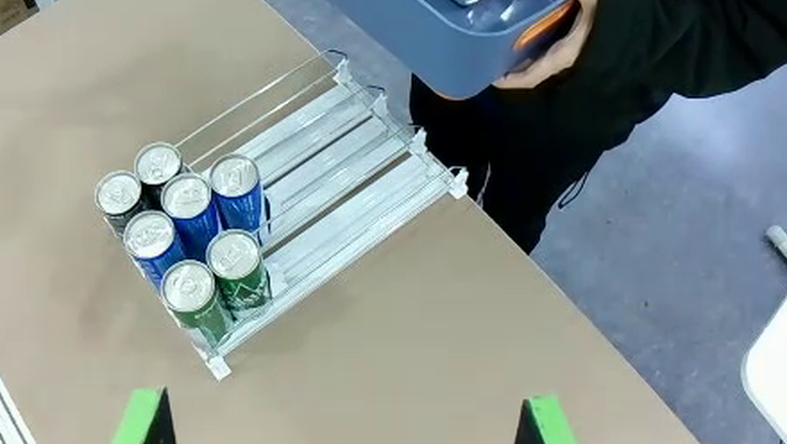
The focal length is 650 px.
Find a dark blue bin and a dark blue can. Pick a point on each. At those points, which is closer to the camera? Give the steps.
Dark blue bin: pixel (455, 47), depth ≈ 49.9 cm
Dark blue can: pixel (185, 199), depth ≈ 63.4 cm
Depths: 49.9 < 63.4
Closer: dark blue bin
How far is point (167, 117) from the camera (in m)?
0.851
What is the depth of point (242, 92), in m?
0.867
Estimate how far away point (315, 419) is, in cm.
67.6
